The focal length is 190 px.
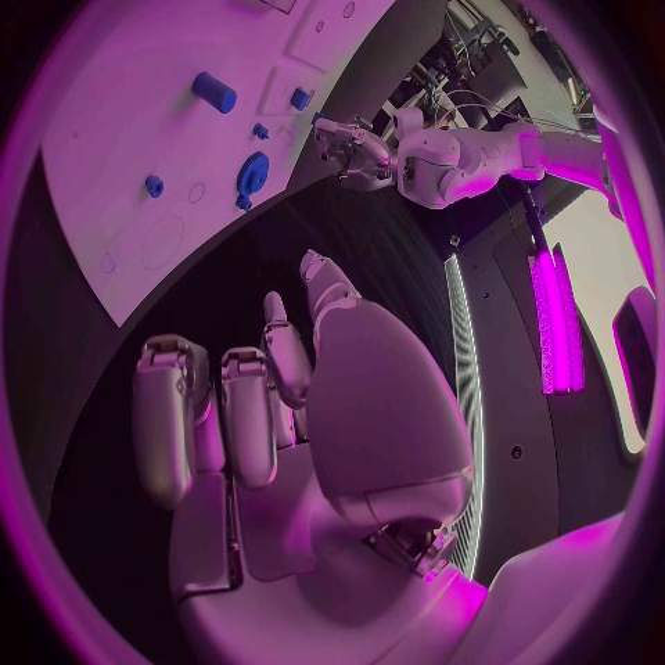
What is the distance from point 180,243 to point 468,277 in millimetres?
2471

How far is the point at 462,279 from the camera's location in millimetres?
1873

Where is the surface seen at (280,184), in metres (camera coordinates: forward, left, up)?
(0.371, 0.105, 0.267)

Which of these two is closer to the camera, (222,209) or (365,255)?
(222,209)

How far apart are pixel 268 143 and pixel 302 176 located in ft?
0.799

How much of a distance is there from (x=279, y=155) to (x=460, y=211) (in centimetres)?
261.2

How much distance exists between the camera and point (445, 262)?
7.611 feet

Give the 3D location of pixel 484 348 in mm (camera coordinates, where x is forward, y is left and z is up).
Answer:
(1272, -1356, -119)

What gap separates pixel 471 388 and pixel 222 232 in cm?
171.9

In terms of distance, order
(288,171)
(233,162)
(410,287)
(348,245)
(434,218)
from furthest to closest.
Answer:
(434,218) → (410,287) → (348,245) → (288,171) → (233,162)

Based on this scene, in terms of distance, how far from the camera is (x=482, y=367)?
1.211 m

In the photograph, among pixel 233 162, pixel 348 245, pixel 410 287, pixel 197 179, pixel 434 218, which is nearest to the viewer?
pixel 197 179

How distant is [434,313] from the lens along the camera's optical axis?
4.813 ft

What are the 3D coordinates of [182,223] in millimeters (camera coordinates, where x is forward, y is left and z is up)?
(185, 187, 112)

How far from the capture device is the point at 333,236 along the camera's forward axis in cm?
90.4

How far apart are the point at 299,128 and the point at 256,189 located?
0.127m

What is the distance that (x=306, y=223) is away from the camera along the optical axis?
0.794m

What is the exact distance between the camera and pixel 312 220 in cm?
82.7

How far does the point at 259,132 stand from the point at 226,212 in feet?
0.406

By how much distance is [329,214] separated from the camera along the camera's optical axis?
93.8 centimetres

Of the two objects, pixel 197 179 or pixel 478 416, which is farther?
pixel 478 416

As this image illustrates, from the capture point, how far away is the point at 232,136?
16.2 centimetres

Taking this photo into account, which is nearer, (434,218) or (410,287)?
(410,287)
